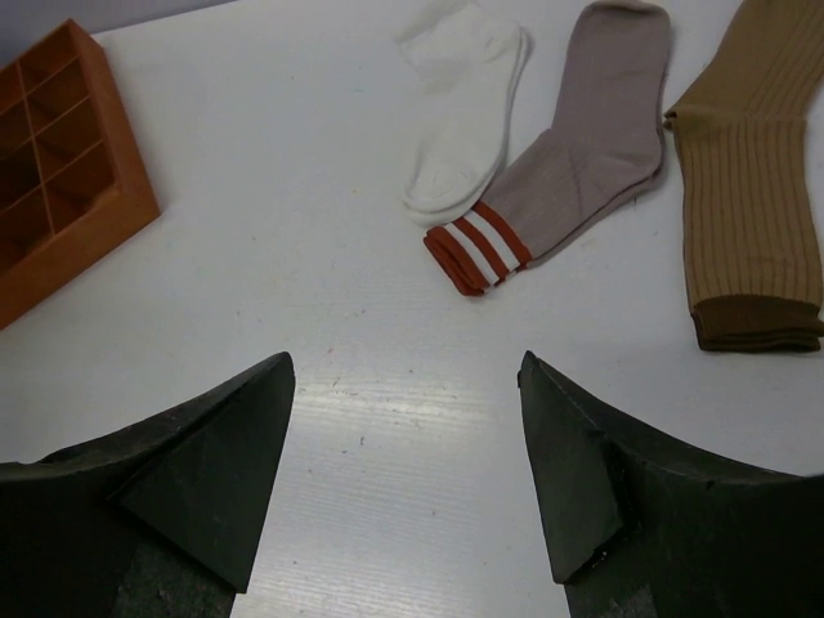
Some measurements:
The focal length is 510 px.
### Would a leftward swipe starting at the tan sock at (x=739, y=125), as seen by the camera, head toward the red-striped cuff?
yes

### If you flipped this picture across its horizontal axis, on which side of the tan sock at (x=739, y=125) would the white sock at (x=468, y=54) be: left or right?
left

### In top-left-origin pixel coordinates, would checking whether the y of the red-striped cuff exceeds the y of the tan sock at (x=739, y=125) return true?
yes

